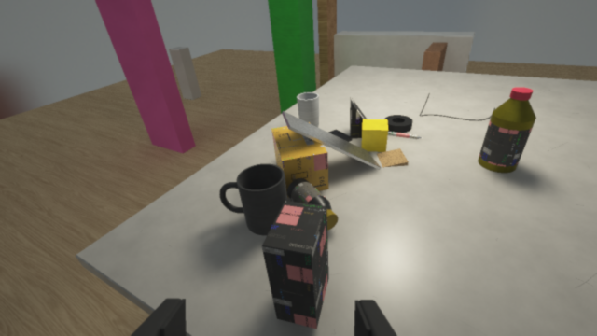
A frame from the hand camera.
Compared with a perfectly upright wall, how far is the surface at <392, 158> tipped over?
approximately 80°
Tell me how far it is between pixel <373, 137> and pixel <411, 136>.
approximately 11 centimeters
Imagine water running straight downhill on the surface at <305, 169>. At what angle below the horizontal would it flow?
approximately 90°
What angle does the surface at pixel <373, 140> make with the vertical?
approximately 0°
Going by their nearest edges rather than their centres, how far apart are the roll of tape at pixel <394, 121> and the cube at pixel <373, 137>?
approximately 5 centimeters
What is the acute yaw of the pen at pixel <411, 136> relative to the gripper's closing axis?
approximately 26°
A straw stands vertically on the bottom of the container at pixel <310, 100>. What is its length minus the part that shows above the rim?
approximately 8 centimeters
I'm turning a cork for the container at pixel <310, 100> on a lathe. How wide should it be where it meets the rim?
approximately 5 centimeters
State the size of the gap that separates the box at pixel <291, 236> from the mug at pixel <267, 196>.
approximately 8 centimeters
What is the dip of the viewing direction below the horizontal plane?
approximately 33°
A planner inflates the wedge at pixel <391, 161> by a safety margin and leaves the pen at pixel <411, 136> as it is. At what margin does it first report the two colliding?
approximately 7 centimeters
